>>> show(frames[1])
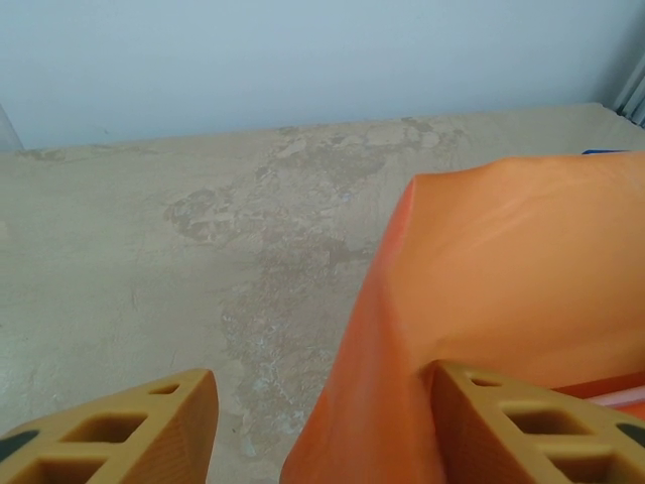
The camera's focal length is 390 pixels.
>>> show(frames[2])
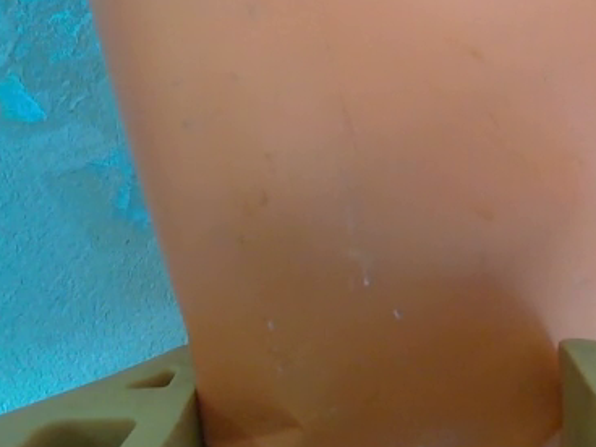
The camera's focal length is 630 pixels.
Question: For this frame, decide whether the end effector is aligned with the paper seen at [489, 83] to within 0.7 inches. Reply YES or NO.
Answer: NO

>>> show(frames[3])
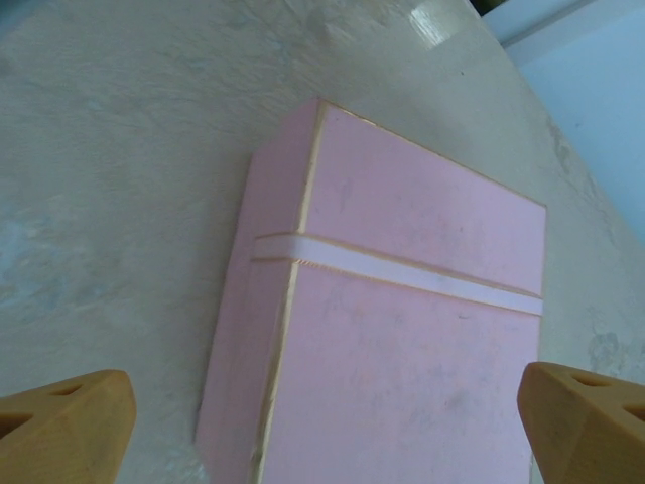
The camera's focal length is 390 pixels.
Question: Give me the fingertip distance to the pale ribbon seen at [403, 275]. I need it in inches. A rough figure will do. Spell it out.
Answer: three inches

